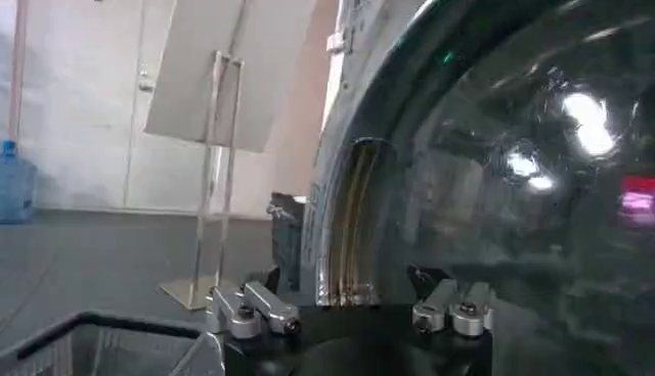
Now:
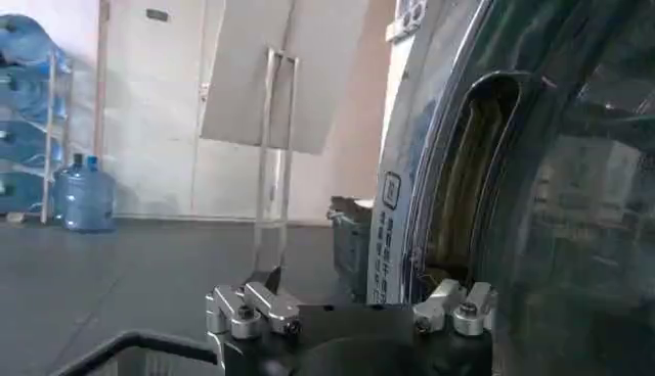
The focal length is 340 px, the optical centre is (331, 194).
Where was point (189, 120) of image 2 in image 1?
[125, 108]
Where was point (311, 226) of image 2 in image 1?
[250, 220]
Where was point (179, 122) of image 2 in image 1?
[113, 109]
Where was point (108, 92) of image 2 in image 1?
[29, 71]
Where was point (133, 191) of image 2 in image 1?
[57, 180]
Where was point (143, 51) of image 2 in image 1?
[73, 31]
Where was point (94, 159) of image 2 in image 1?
[11, 144]
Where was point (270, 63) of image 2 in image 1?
[217, 66]
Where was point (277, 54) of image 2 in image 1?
[224, 58]
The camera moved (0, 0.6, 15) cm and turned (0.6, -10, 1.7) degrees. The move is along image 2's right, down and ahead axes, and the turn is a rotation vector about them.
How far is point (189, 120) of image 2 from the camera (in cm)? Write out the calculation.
Same point in image 1: (125, 108)
Lens distortion: small
Without the rotation = (125, 108) rotated by (-0.6, 10, -1.7) degrees = (197, 124)
Disparity in x = 197 - 189 = 8 px, too small to triangulate
Depth: about 330.9 cm
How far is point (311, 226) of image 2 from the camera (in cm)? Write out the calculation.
Same point in image 1: (250, 220)
Lens distortion: small
Without the rotation = (250, 220) rotated by (-0.6, 10, -1.7) degrees = (312, 224)
Disparity in y = 224 - 226 = -2 px, too small to triangulate
Depth: about 362.4 cm
